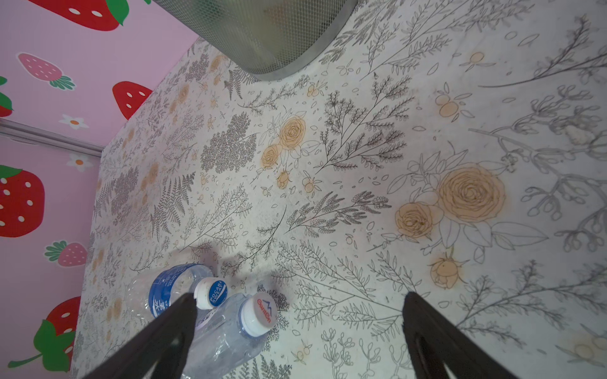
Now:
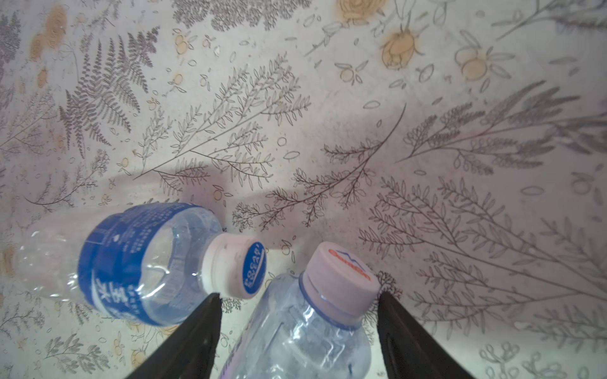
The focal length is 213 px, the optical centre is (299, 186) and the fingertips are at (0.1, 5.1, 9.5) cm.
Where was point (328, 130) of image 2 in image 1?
[259, 219]
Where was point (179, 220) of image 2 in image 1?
[188, 271]
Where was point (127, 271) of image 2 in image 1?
[165, 294]
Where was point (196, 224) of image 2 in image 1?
[197, 273]
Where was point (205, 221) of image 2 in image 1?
[202, 271]
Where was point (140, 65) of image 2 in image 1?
[186, 190]
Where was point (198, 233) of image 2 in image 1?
[197, 277]
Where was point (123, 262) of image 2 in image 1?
[164, 291]
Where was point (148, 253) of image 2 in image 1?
[174, 286]
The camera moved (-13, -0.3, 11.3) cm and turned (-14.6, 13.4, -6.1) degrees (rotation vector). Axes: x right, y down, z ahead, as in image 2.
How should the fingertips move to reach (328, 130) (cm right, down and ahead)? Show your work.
In image 1: (259, 219)
Lens distortion: small
Without the rotation = (259, 219) rotated by (14.6, -13.4, 6.1) degrees = (204, 157)
Disparity in x = 204 - 328 = -124 px
Pixels from centre = 204 - 299 = -95 px
Depth = (focal length · move right - pixels from centre · move ahead) / disparity = (213 · (-13) - (-95) · 11.3) / (-124) = (-2769 - (-1073.5)) / (-124) = -1695.5 / (-124) = 13.7 cm
Right of the camera ≈ 1.9 cm
Down from the camera ≈ -3.3 cm
From the fingertips = (right, down, depth) - fingertips = (1.9, -3.3, 13.7) - (0.1, 5.1, 9.5) = (1.8, -8.4, 4.2) cm
Between the fingers? no
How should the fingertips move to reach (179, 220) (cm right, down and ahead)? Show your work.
In image 1: (188, 271)
Lens distortion: small
Without the rotation = (188, 271) rotated by (14.6, -13.4, 6.1) degrees = (118, 206)
Disparity in x = 118 - 179 = -61 px
Pixels from centre = 118 - 299 = -181 px
Depth = (focal length · move right - pixels from centre · move ahead) / disparity = (213 · (-13) - (-181) · 11.3) / (-61) = (-2769 - (-2045.3)) / (-61) = -723.7 / (-61) = 11.9 cm
Right of the camera = (x - centre x) · depth / focal length = (179 - 299) · 11.9 / 213 = -6.7 cm
Down from the camera = (y - centre y) · depth / focal length = (220 - 186) · 11.9 / 213 = 1.9 cm
From the fingertips = (right, down, depth) - fingertips = (-6.7, 1.9, 11.9) - (0.1, 5.1, 9.5) = (-6.8, -3.2, 2.4) cm
Between the fingers? no
